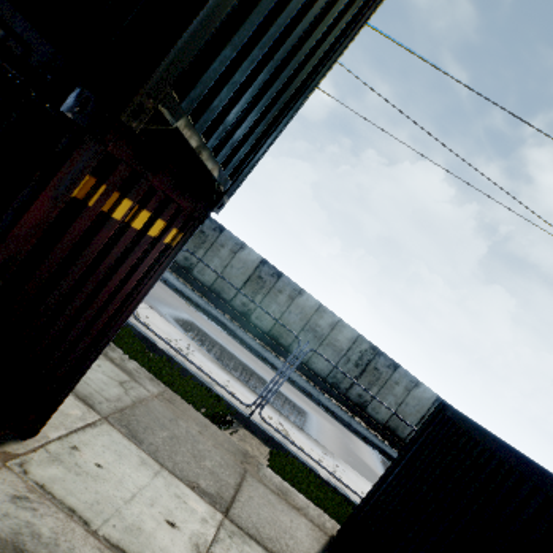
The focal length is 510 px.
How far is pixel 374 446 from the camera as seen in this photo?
838 inches

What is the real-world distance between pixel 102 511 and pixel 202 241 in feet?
70.0

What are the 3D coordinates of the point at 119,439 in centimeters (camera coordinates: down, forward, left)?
(211, 647, 200)

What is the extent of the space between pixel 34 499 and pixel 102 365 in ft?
13.2

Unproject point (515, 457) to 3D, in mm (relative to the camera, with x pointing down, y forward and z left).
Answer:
(1959, 5184, -2581)

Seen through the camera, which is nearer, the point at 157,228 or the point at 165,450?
the point at 157,228

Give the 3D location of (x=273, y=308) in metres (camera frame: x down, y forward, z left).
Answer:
(1.67, 25.19, 0.12)

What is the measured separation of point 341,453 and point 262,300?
10.8 m

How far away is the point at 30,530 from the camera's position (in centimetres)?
409

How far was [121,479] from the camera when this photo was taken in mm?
5647

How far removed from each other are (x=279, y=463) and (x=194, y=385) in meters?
2.55

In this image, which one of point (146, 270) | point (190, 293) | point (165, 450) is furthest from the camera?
point (190, 293)

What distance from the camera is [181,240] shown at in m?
5.16

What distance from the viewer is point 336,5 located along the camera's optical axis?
448 centimetres

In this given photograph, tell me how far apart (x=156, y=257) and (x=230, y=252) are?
20.7 m

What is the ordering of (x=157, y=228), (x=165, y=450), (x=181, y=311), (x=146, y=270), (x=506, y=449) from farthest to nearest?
(x=181, y=311), (x=165, y=450), (x=506, y=449), (x=146, y=270), (x=157, y=228)

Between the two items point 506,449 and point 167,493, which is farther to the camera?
point 167,493

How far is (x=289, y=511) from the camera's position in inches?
317

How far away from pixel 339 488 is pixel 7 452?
8.26 meters

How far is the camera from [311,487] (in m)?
9.99

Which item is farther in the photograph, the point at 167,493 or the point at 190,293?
the point at 190,293

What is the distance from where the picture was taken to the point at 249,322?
25229 mm

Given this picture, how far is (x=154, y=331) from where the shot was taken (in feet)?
39.1
